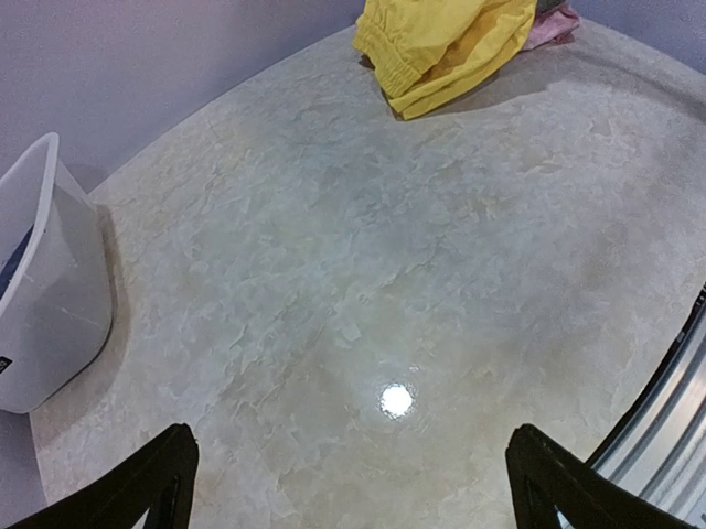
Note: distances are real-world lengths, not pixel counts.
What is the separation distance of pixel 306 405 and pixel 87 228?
35.0 centimetres

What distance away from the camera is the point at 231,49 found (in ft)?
1.869

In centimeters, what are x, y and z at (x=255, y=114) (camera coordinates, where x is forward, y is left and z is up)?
(52.4, 14.3, 21.7)

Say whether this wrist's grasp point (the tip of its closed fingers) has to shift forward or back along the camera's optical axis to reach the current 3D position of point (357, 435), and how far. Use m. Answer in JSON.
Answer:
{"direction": "forward", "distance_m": 0.161}

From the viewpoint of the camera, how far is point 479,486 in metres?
0.214

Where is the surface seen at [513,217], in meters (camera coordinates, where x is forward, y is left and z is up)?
(0.326, -0.151, 0.038)

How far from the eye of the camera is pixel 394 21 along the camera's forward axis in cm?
40.8

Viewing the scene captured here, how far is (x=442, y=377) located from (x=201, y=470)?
21.0cm

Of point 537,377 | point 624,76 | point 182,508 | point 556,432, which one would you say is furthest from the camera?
point 624,76

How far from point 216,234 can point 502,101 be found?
38.1 cm

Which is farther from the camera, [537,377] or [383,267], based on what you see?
[383,267]

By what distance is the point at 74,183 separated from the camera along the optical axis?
0.415 meters

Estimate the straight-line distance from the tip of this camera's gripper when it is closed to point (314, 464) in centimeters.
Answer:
18.7

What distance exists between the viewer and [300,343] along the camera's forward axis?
30.6cm

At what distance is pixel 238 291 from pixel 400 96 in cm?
29.3

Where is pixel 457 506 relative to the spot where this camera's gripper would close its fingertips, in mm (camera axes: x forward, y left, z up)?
(117, -72, -116)

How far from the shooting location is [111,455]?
0.912ft

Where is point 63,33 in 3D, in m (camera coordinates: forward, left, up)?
(0.379, 0.432, 0.339)

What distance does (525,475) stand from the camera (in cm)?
8.1

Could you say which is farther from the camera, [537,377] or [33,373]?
[33,373]

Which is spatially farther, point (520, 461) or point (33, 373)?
point (33, 373)

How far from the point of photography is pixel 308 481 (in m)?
0.242

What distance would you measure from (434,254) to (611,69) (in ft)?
1.436

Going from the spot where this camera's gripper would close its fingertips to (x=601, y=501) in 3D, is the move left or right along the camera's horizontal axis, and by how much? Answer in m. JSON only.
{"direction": "right", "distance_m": 0.049}

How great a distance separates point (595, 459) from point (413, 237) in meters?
0.242

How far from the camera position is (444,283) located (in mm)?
306

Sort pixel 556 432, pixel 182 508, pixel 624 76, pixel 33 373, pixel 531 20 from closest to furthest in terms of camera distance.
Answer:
pixel 182 508, pixel 556 432, pixel 33 373, pixel 531 20, pixel 624 76
